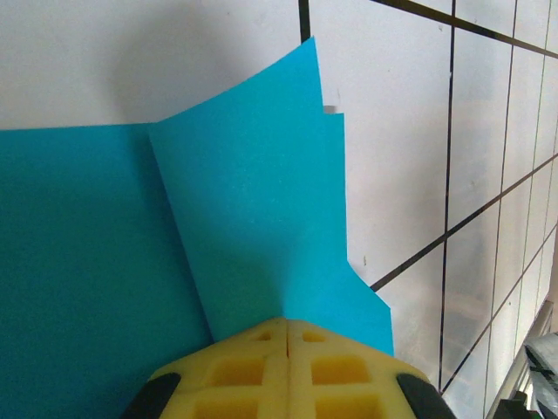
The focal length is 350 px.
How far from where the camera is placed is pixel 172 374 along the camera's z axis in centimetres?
6.4

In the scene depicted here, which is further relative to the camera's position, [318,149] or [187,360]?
[318,149]

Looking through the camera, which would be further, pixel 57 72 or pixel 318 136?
pixel 318 136

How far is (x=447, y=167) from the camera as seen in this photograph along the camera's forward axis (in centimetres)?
16.8

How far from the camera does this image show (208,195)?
0.071 meters

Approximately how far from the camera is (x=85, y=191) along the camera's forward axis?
5.8 cm

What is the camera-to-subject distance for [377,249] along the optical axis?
0.129 m

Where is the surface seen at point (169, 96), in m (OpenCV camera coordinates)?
(-0.021, -0.022, 0.066)

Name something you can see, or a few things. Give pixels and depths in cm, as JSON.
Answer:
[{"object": "paper", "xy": [253, 218], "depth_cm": 8.0}]

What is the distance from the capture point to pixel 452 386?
21.8 centimetres

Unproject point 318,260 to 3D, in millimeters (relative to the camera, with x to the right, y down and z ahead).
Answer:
(12, 14, 99)

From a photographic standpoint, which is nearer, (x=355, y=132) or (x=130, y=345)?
(x=130, y=345)

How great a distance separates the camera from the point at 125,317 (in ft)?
0.214

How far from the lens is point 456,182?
0.586 ft

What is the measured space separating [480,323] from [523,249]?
12.1 centimetres

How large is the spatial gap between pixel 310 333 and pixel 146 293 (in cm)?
3.9

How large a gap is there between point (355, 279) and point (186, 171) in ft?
0.235
